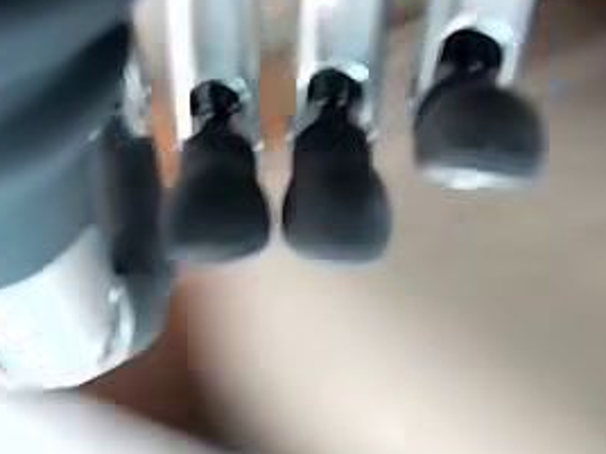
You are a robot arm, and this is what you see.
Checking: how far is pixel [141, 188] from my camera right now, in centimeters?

12.3 centimeters.

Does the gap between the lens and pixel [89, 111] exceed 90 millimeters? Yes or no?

No.

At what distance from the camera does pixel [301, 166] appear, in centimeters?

12.8 centimeters.

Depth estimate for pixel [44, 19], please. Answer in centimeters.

5.6 centimeters.

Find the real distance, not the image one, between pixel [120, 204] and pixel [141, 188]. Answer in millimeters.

6 millimeters.

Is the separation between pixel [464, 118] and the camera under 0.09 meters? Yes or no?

No.

